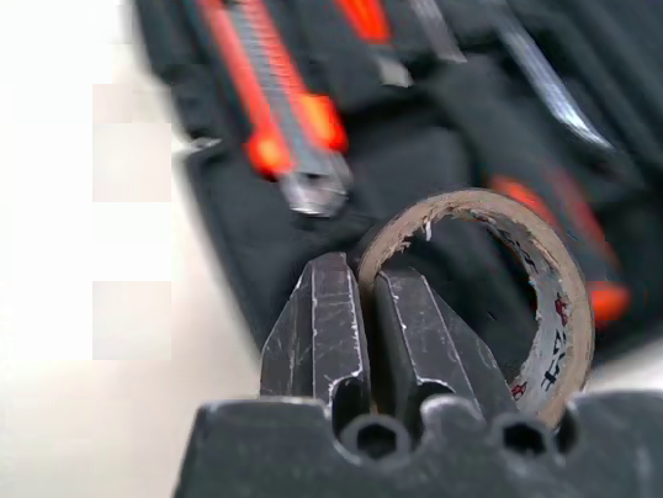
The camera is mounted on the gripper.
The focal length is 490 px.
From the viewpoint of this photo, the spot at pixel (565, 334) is 0.091 metres away.
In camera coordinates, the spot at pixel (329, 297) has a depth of 0.077 metres.
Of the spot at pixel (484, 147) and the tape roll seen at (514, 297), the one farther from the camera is the spot at pixel (484, 147).
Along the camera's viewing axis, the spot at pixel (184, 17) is 0.186 metres out.
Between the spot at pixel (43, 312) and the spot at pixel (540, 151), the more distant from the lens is the spot at pixel (43, 312).
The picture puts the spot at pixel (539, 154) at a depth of 0.152 metres.
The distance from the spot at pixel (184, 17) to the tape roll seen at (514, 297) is 0.155 metres.
